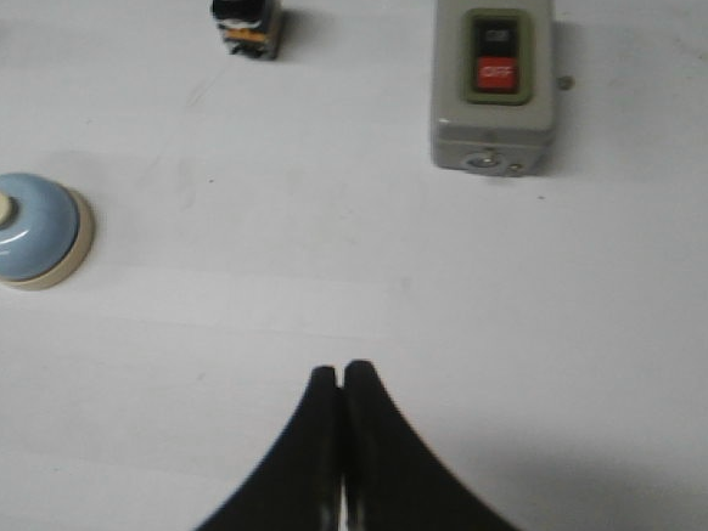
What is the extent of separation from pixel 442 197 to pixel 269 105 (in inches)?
4.61

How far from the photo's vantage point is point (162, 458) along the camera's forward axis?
29.7 centimetres

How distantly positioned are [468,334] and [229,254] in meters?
0.14

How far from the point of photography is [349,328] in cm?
31.4

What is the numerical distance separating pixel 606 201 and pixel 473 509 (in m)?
0.29

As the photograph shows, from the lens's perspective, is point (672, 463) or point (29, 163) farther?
point (29, 163)

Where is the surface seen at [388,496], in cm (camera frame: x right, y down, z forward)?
(0.4, 2.7, 7.2)

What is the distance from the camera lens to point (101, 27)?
37.6 centimetres

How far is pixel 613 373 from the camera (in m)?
0.30

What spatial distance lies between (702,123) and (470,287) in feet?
0.54

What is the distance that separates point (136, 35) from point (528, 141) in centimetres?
25.0

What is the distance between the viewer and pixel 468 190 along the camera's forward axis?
33.6 centimetres

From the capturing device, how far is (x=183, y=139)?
13.75 inches

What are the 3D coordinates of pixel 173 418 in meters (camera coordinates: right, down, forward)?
(-0.091, 0.077, 0.303)

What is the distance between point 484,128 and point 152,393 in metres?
0.21

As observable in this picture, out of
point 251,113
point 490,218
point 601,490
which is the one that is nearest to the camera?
point 601,490

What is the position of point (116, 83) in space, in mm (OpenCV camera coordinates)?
(-146, -112, 362)

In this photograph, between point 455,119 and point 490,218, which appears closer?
point 455,119

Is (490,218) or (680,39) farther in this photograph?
(680,39)

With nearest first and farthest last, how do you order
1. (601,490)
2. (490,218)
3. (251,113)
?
(601,490) < (490,218) < (251,113)

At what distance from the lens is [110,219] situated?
0.34 meters

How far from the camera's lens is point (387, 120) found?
0.35 meters

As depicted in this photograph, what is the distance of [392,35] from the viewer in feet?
1.21
